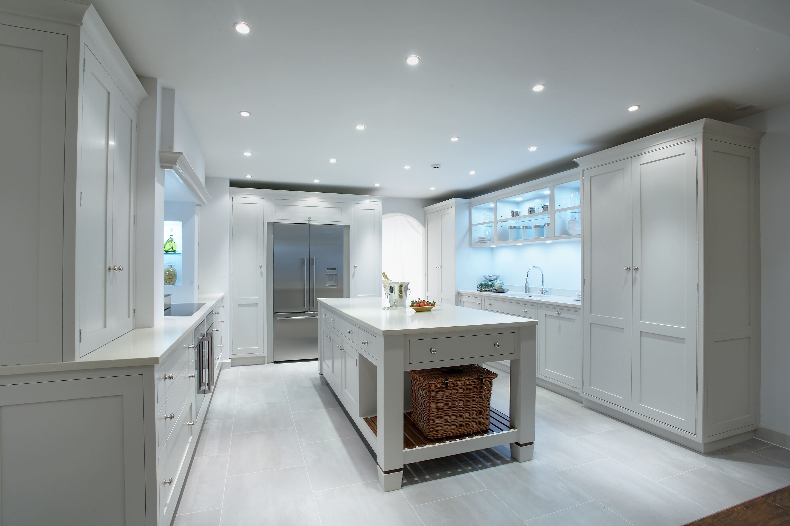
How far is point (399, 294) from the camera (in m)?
3.186
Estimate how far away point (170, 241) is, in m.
3.865
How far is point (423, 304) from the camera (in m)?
2.996
